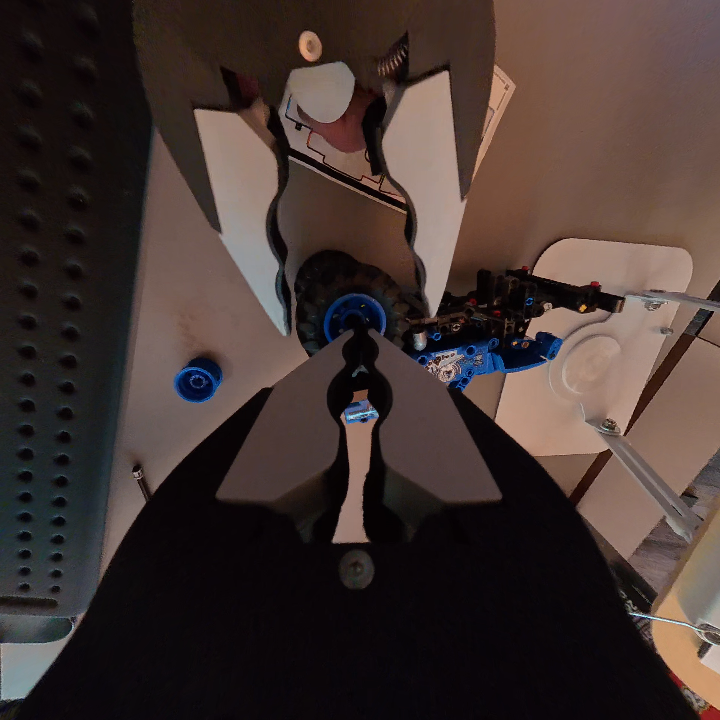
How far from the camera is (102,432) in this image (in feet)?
0.792

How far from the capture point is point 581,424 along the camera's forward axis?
335mm

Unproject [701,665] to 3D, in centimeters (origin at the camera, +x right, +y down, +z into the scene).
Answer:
(22.2, 19.8, 19.6)

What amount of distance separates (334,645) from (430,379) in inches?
2.80

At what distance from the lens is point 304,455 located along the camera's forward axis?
0.073 meters

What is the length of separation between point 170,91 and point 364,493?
32.8cm

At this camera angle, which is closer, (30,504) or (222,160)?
(222,160)

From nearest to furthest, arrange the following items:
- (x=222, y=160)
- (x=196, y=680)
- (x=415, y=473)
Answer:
(x=196, y=680), (x=415, y=473), (x=222, y=160)

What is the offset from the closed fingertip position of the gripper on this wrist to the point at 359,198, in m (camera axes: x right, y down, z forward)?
(-0.001, -0.105, 0.071)

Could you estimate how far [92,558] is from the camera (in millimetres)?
283

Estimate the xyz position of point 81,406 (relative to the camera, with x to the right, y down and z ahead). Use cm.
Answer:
(-20.8, 3.5, 22.6)

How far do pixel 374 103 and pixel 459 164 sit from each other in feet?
0.151

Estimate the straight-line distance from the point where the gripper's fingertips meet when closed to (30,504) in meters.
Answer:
0.313

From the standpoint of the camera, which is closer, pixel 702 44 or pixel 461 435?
pixel 461 435

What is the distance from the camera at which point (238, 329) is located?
0.801 ft

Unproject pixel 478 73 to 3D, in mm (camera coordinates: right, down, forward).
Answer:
(37, -89, 94)

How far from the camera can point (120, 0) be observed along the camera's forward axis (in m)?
0.156

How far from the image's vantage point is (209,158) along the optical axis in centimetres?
10.6

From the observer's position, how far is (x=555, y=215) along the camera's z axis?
0.251 m

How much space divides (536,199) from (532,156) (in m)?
0.031

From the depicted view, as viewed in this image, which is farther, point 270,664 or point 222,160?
point 222,160

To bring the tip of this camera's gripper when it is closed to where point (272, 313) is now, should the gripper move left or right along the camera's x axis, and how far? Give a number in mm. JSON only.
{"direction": "left", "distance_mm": 46}

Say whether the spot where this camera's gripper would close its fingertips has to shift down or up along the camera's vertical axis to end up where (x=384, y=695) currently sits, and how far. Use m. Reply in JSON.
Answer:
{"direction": "down", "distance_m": 0.057}

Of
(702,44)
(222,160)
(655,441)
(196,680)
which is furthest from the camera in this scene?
(655,441)

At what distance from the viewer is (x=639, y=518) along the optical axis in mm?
419

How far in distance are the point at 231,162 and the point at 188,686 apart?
0.438 ft

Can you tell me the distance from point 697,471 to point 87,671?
0.613 m
